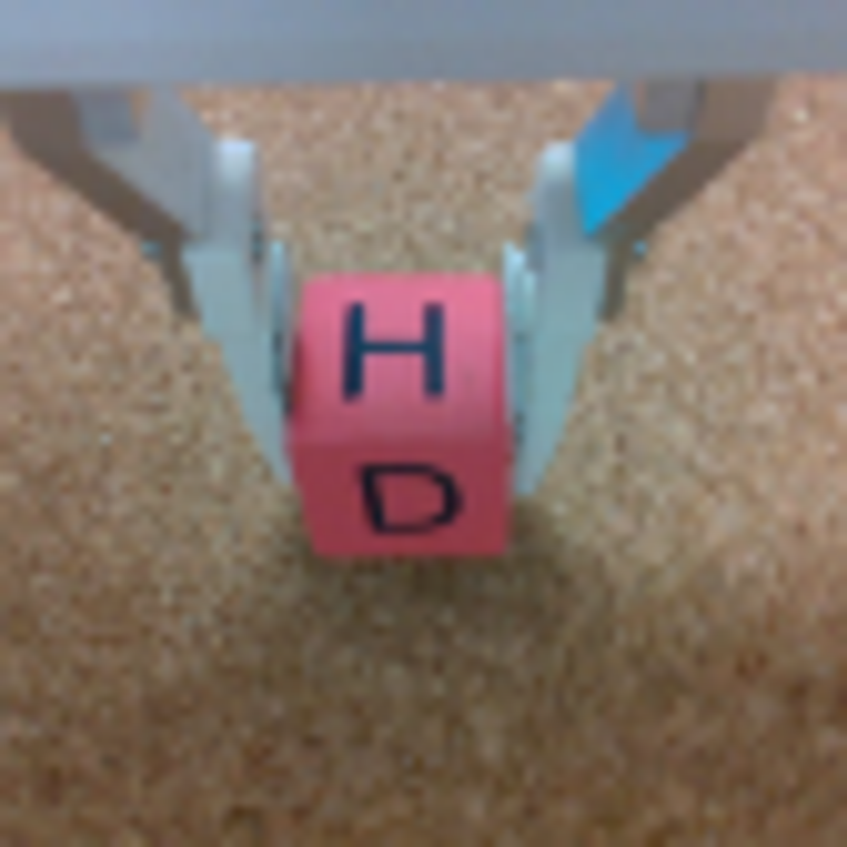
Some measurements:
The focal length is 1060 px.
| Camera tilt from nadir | 36 degrees |
